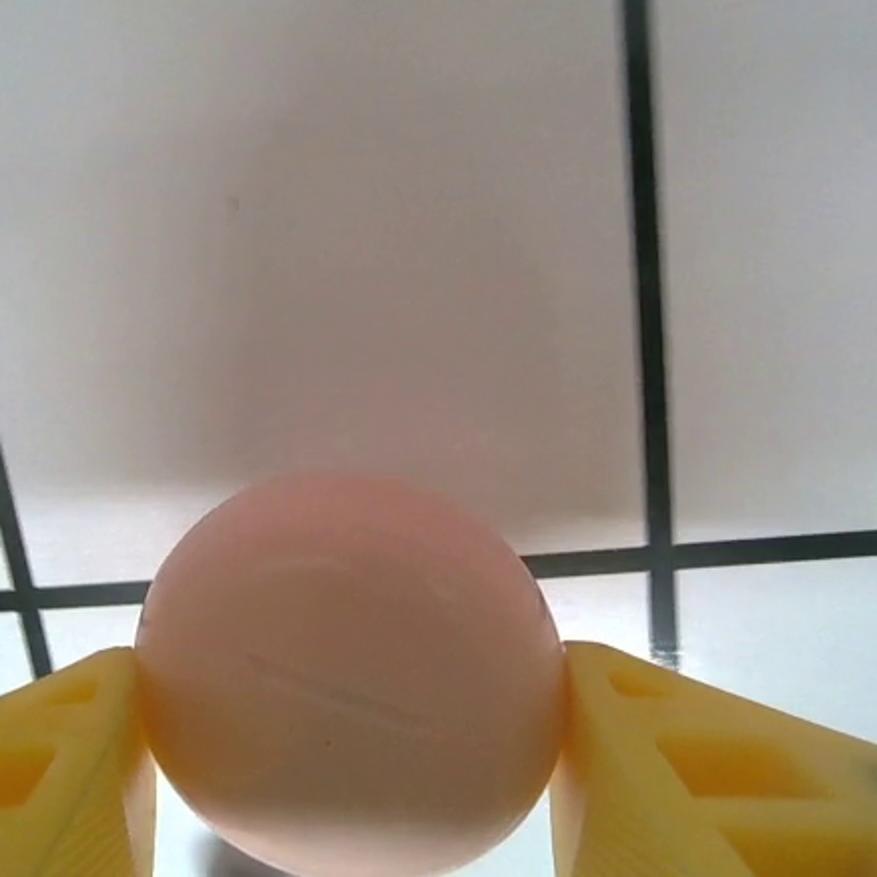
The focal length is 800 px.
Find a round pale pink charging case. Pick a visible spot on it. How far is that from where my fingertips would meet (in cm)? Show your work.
Where the fingertips would meet: at (352, 696), depth ≈ 9.3 cm
Round pale pink charging case: at (350, 651), depth ≈ 8.4 cm
Forward = object depth - fingertip depth = 8.4 - 9.3 = -0.9 cm
Right of the fingertips ≈ 0.0 cm
Down from the fingertips ≈ -0.8 cm
Total distance = √(forward² + right² + down²) = √((-0.9)² + 0.0² + (-0.8)²) = 1.2 cm
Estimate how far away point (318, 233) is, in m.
0.111
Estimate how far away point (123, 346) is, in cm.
11.8
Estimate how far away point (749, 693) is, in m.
0.118
